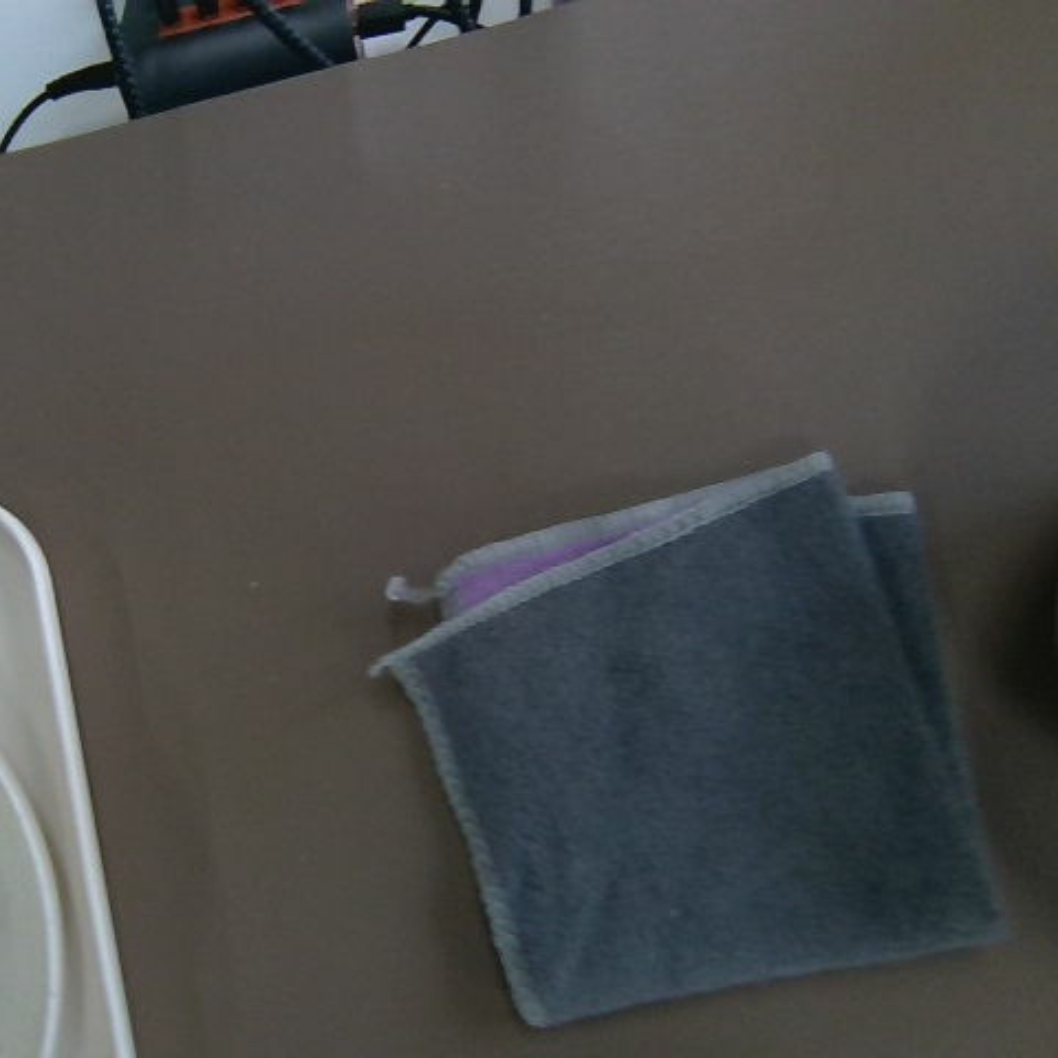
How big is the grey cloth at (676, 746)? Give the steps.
Actual size ≈ 14.0 cm
Edge pixels: (448, 796), (941, 690)
Size in the image = √((941 − 448)² + (796 − 690)²) = 504 px
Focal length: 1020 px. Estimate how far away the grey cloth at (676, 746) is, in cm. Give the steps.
Distance from the camera = focal length × actual size ÷ size in the image = 1020 × 14.0 ÷ 504 = 28.3 cm
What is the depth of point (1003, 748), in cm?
28.6
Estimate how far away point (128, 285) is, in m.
0.330
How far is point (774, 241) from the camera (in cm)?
31.1
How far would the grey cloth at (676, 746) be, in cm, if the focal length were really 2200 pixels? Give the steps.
Distance from the camera = focal length × actual size ÷ size in the image = 2200 × 14.0 ÷ 504 = 61.1 cm
